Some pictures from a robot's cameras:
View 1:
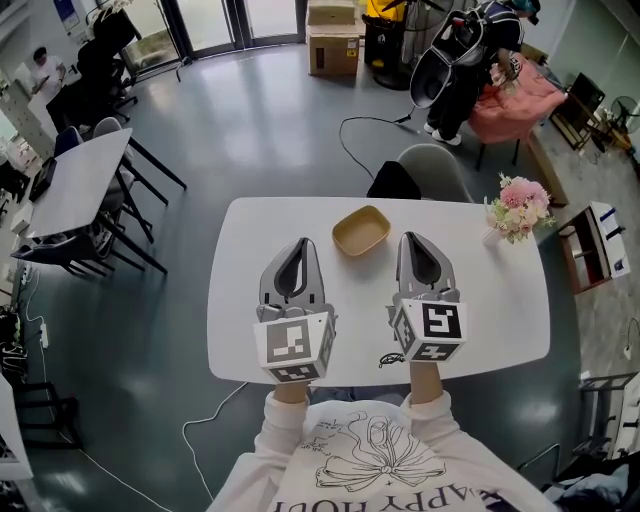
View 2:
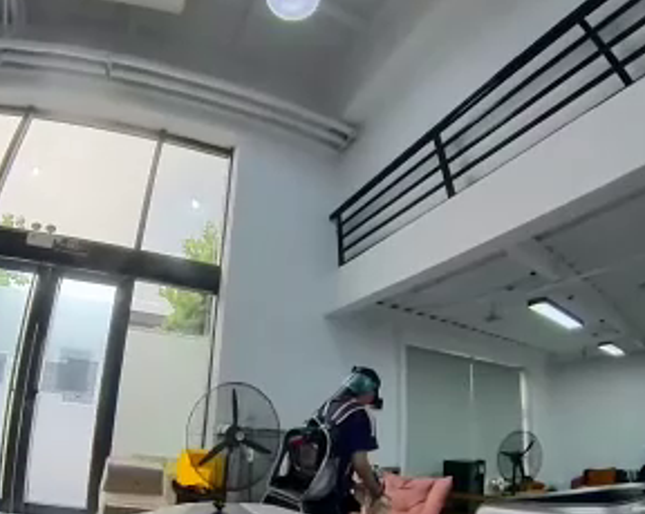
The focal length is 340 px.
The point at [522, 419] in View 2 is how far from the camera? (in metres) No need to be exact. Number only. 5.4
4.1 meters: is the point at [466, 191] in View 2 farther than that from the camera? no
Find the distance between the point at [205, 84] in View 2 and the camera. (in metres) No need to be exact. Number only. 3.7
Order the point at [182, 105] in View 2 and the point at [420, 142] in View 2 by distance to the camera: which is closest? point at [420, 142] in View 2
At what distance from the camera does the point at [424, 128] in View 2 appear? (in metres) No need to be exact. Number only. 3.5
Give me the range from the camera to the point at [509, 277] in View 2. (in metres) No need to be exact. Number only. 3.5
